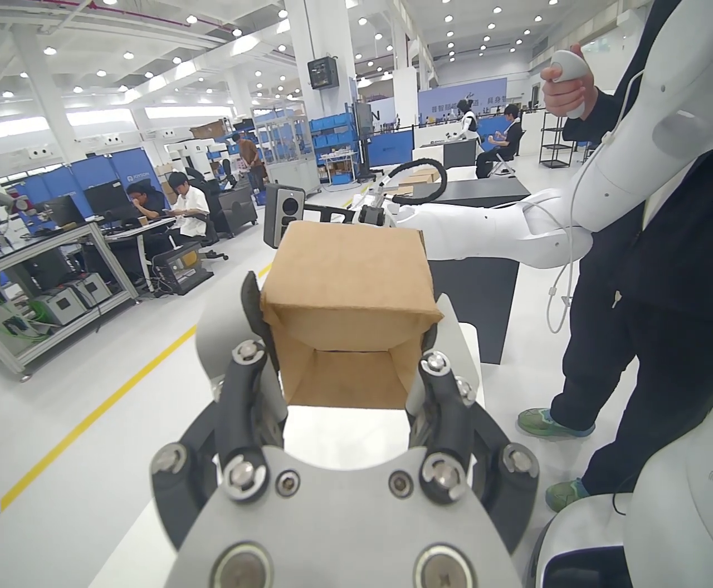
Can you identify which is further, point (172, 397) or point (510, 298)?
point (172, 397)

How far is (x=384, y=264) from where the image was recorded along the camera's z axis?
4.80 inches

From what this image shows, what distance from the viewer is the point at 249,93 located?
594.8 centimetres

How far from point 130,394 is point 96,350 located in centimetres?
86.2

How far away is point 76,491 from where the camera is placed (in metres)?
1.14

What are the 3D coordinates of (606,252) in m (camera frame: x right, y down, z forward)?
(0.595, -0.103, 0.579)

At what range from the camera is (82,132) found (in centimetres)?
469.8

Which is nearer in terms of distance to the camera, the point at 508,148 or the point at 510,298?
the point at 510,298

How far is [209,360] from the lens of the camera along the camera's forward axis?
0.09m

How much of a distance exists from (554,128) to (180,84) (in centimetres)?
775.5

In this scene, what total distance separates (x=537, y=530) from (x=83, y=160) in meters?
7.05

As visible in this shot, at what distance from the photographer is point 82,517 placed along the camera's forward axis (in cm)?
103.5

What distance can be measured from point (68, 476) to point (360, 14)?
24.097 feet

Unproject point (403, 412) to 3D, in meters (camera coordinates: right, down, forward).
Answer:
(0.116, 0.243, 0.556)

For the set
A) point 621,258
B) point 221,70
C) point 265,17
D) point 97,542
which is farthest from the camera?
point 221,70

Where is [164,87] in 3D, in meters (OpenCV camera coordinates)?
(-3.995, -4.561, 5.396)

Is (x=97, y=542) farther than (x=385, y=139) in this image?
No

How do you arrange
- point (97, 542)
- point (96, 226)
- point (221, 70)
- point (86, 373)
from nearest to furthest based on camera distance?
point (97, 542) → point (86, 373) → point (96, 226) → point (221, 70)

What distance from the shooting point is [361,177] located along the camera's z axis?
538.8 centimetres

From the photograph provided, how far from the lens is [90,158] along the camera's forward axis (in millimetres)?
4318

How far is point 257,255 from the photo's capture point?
331.8cm

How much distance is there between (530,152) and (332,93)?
412.1 centimetres

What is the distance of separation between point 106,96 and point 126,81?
0.56m
